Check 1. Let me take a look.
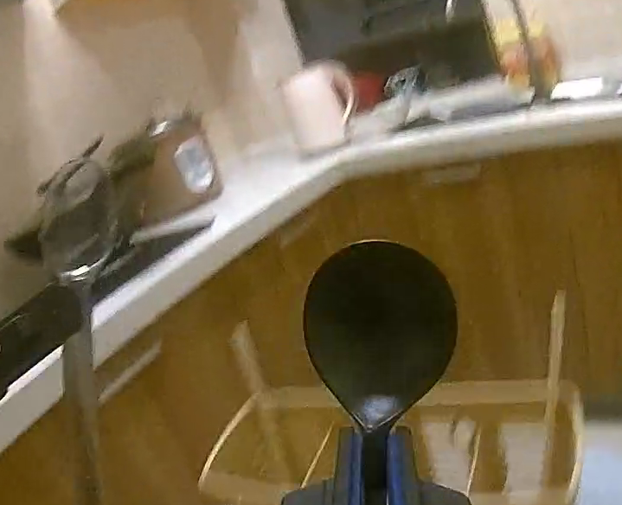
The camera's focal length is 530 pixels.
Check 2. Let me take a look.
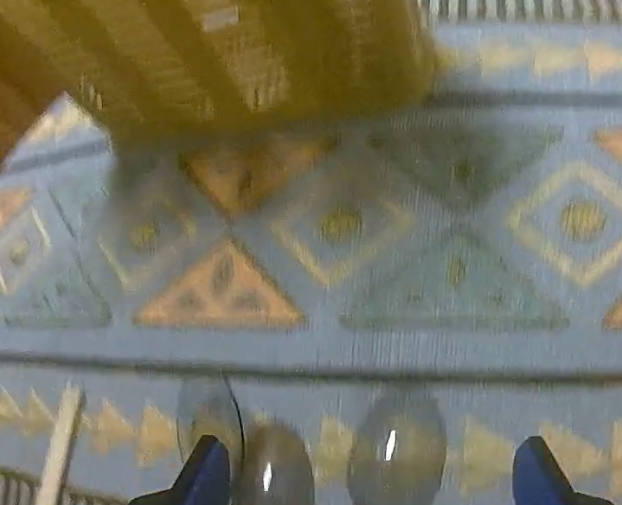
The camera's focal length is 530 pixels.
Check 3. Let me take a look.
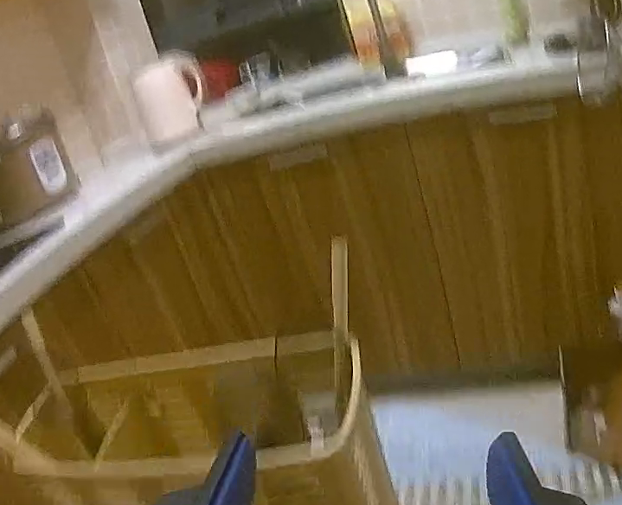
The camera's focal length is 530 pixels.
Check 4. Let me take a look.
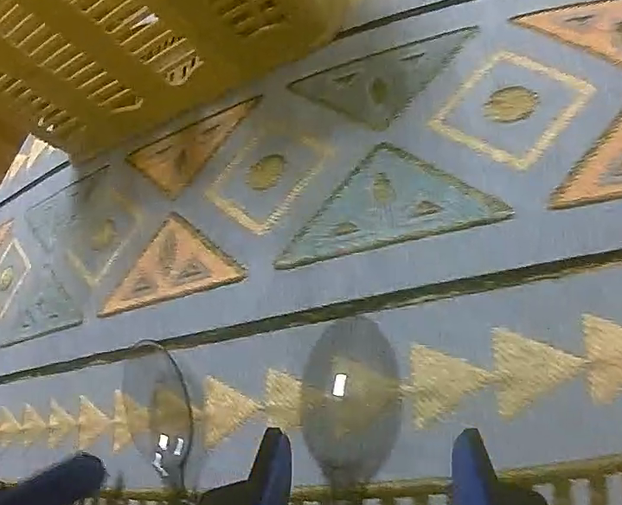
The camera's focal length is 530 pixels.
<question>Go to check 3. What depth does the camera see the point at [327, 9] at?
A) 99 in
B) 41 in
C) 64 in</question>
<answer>C</answer>
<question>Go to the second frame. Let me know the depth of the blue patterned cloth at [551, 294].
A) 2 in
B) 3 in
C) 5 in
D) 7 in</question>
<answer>D</answer>
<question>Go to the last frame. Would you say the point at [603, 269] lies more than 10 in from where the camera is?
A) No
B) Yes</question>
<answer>A</answer>
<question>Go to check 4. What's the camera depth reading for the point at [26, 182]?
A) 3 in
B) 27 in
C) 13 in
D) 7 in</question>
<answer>C</answer>
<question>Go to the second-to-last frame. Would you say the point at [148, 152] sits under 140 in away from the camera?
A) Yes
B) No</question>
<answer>A</answer>
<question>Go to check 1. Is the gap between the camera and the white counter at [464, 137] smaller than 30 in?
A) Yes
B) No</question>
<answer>B</answer>
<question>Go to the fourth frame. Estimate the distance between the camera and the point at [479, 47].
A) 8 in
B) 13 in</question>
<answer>A</answer>
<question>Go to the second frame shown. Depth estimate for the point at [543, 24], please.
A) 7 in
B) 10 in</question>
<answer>B</answer>
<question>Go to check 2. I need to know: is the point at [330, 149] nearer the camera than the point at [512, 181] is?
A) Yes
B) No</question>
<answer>B</answer>
